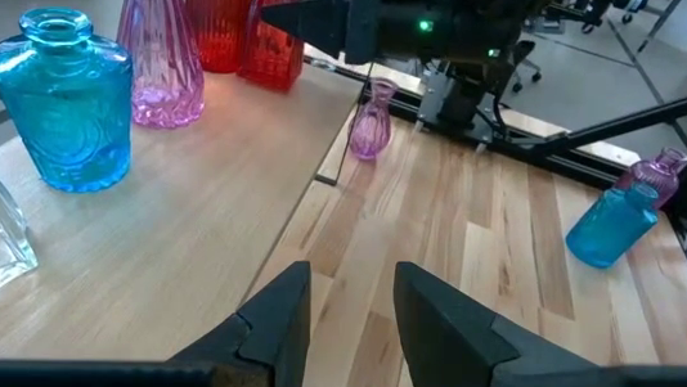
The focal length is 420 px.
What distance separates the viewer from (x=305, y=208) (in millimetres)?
505

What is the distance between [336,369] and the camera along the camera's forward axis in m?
0.36

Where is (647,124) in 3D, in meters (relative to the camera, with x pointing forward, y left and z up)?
(0.625, -0.438, 0.100)

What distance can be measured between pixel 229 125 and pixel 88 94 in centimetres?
13.6

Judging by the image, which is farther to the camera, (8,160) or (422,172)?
(422,172)

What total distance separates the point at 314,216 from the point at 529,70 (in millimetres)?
3639

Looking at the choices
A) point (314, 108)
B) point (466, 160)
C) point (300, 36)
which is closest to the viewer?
point (300, 36)

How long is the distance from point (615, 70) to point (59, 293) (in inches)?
195.87

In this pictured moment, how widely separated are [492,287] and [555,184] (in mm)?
288

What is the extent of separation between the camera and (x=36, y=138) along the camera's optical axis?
216mm

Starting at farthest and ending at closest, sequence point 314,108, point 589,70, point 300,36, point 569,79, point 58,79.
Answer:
point 589,70
point 569,79
point 314,108
point 300,36
point 58,79

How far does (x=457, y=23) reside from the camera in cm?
33.7

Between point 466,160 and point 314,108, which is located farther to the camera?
point 466,160

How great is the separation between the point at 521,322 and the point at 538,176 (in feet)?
1.03

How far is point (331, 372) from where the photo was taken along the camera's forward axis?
35.7cm

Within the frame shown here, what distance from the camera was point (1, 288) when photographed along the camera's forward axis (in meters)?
0.19

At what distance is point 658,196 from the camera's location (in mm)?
542

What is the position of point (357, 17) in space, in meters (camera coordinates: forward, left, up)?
(0.291, -0.009, 0.121)

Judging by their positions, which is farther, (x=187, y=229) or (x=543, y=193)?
(x=543, y=193)

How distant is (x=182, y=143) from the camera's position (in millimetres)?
311

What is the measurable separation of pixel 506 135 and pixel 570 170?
0.385 ft

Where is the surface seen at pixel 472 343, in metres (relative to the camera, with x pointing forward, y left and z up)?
(0.065, -0.020, -0.024)

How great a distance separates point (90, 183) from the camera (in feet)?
0.81
